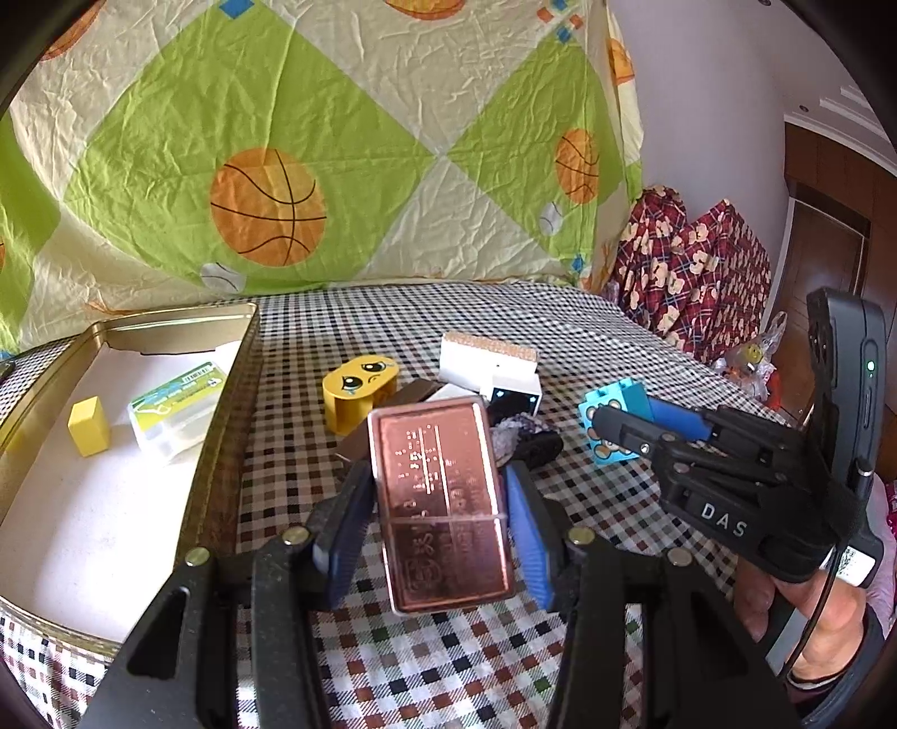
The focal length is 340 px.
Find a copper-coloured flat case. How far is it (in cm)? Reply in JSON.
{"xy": [443, 499], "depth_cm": 10.6}
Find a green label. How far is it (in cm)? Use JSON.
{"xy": [177, 407], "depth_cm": 16.3}
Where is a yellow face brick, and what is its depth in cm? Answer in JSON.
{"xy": [359, 393], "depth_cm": 20.7}
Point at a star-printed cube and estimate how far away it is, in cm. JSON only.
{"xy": [513, 396], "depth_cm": 21.2}
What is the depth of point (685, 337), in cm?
72.7
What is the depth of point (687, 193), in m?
0.709
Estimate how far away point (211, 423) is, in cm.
13.2
